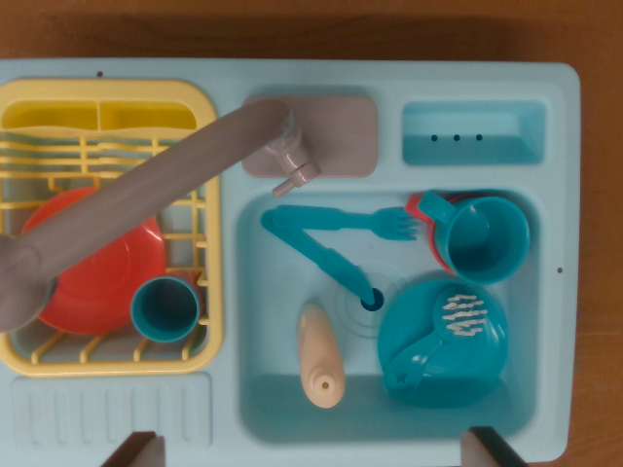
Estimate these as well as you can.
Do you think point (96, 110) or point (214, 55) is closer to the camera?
point (96, 110)

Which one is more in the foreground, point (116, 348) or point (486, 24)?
point (116, 348)

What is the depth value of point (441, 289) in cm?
44.5 centimetres

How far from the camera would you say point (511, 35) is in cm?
48.2 centimetres

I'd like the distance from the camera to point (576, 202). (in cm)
39.5 centimetres

